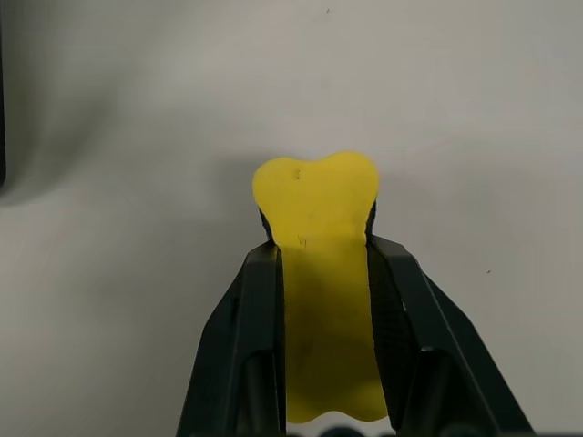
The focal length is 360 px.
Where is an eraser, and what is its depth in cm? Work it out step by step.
Pixel: (319, 274)
Edge pixels: (315, 160), (324, 412)
Size in pixels = sqrt((324 - 315)^2 + (412 - 160)^2) = 252 px
True size ≈ 6.4 cm
Distance from the camera = focal length * true size / size in pixels = 360 * 6.4 / 252 = 9.1 cm
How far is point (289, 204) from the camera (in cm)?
9.6
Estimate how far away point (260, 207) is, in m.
0.10
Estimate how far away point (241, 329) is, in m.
0.07
